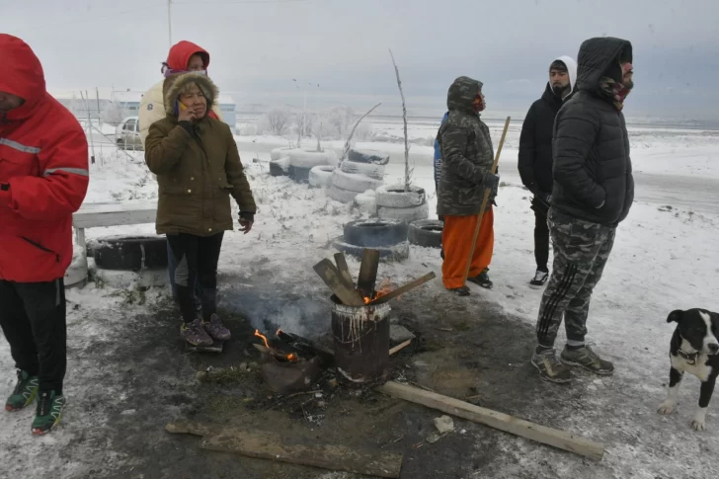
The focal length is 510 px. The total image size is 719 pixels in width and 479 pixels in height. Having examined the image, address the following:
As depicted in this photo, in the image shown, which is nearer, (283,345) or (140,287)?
(283,345)

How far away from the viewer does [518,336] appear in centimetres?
464

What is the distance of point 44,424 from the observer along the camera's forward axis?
3098 millimetres

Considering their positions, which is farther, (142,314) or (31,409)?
(142,314)

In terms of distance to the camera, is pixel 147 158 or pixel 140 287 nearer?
pixel 147 158

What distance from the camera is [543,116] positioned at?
5.21m

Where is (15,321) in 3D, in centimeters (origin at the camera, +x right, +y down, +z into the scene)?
(-219, 52, 322)

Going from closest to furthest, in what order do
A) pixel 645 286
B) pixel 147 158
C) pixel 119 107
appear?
1. pixel 147 158
2. pixel 645 286
3. pixel 119 107

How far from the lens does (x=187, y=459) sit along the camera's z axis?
2.91 m

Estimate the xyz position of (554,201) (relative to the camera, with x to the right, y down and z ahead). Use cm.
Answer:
(146, -28, 380)

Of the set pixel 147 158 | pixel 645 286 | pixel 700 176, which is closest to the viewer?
pixel 147 158

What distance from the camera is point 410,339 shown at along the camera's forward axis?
4.41 m

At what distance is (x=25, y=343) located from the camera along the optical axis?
10.9 ft

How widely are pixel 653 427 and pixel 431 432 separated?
1.45 meters

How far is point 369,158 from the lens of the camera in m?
11.8

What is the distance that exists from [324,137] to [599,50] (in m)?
29.9

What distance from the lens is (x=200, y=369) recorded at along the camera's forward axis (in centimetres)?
393

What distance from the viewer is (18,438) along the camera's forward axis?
3037mm

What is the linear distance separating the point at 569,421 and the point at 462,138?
2.91 meters

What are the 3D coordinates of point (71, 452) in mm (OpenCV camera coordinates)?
(-1666, 1235, 2939)

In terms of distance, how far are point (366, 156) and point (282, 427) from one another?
9155 millimetres

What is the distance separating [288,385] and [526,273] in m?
3.84

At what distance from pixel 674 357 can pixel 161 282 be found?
4663 mm
